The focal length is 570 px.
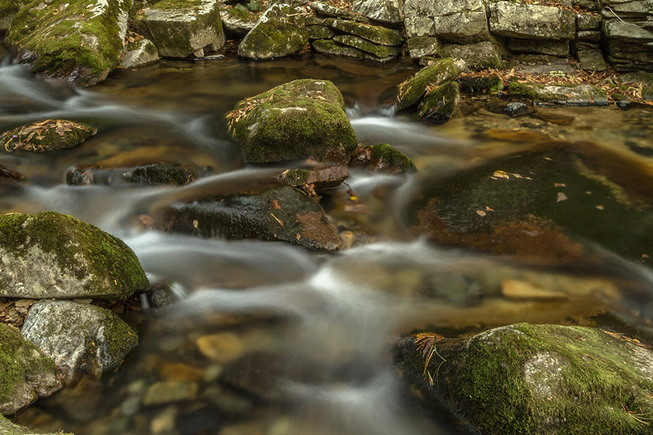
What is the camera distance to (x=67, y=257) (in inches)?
181

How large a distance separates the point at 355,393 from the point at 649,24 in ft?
29.2

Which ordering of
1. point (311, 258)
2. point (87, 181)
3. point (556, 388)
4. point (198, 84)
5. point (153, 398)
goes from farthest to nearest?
point (198, 84)
point (87, 181)
point (311, 258)
point (153, 398)
point (556, 388)

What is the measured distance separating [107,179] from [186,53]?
17.1 feet

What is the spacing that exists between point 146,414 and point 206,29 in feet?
30.3

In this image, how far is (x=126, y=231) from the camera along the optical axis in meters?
6.44

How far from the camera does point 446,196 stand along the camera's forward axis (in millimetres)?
7070

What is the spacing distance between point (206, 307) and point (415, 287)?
200cm

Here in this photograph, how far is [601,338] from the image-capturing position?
4.12 meters

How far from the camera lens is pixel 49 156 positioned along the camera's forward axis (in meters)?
7.81

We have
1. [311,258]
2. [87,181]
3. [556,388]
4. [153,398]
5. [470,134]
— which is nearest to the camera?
[556,388]

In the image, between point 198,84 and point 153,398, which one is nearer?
point 153,398

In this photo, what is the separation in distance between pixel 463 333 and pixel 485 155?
12.6 feet

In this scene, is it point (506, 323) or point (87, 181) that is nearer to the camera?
point (506, 323)

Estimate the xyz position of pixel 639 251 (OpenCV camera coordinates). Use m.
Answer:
(3.20, 0.34, 5.80)

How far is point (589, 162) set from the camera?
7.70 m

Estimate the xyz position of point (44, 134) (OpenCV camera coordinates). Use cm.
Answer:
(-388, -116, 799)

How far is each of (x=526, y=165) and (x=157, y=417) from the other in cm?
565

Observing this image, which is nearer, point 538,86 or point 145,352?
point 145,352

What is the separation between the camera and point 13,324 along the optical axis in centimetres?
437

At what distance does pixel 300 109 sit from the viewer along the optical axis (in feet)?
25.1

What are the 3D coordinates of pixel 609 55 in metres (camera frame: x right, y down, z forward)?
(5.21, -3.00, 10.28)

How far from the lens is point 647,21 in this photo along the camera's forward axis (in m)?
9.75
